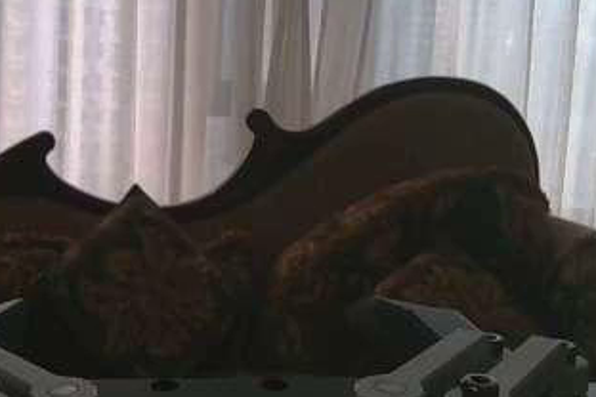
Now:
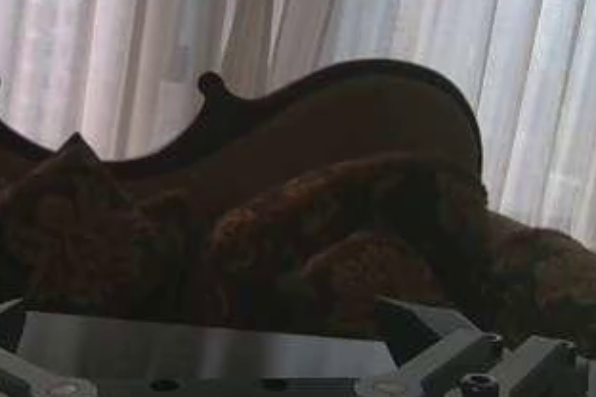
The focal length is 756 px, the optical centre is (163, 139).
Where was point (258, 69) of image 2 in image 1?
[302, 98]
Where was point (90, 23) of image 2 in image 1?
[133, 70]
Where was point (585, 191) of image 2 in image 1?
out of view
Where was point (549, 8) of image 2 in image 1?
out of view
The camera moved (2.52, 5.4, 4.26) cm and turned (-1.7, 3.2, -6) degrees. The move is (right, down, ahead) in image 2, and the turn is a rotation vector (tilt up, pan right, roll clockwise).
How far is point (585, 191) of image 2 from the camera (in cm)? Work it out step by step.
In image 1: out of view, so can't triangulate
Depth by eye ~ 293.7 cm
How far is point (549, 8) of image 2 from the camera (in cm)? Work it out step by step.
In image 1: out of view, so can't triangulate
Depth by eye ~ 276.9 cm
